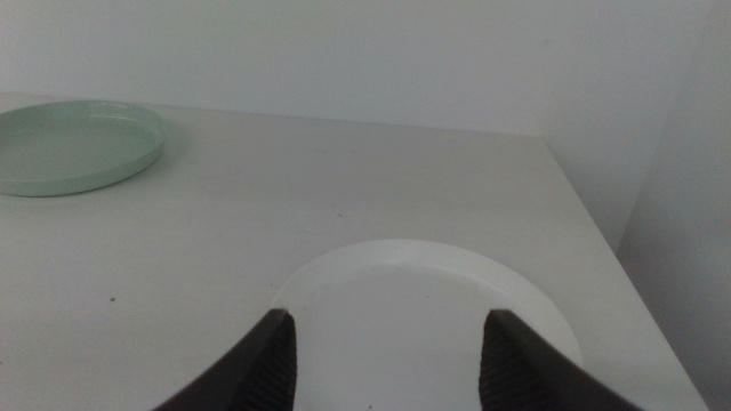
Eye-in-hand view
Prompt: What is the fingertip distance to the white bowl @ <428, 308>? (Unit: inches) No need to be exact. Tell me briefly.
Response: 9 in away.

